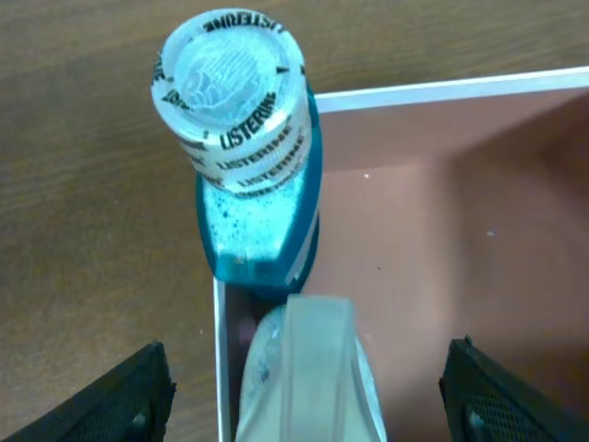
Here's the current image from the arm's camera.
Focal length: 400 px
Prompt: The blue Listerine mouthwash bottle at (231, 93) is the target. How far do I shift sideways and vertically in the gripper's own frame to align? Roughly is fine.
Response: left by 1 centimetre, up by 6 centimetres

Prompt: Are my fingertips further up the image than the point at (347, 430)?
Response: yes

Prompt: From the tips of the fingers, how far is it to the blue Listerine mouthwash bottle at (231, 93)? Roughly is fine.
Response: about 6 centimetres

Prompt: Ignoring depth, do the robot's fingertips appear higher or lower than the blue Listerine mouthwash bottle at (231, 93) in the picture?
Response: lower

